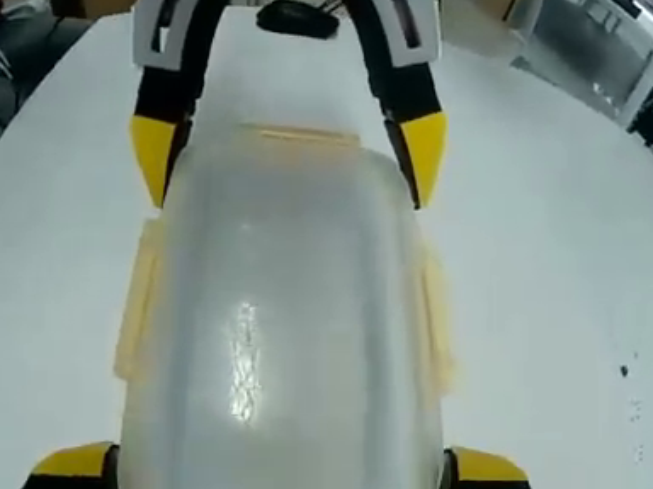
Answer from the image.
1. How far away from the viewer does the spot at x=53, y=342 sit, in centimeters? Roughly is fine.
around 15 cm
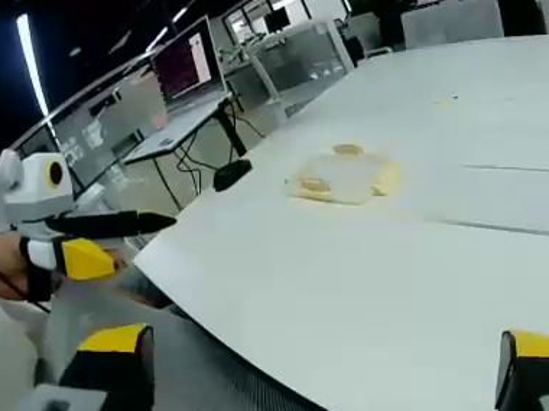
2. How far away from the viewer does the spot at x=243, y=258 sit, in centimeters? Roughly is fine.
around 43 cm
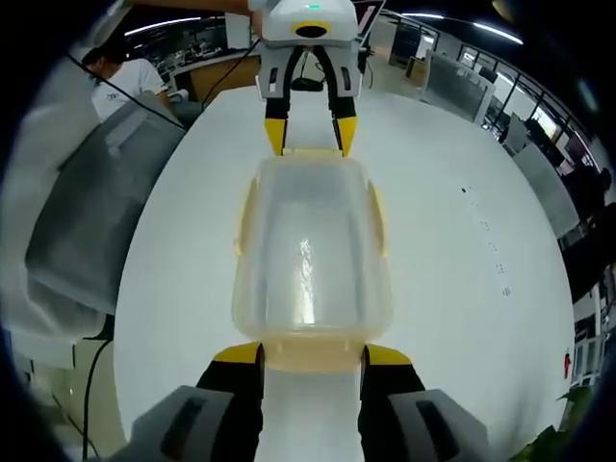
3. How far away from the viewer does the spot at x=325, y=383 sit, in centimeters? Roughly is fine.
around 16 cm
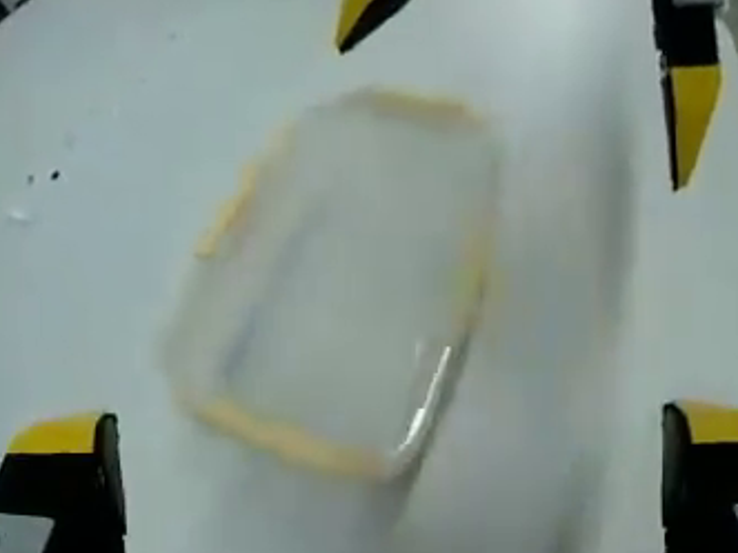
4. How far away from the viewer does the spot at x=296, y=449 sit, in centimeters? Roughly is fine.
around 22 cm
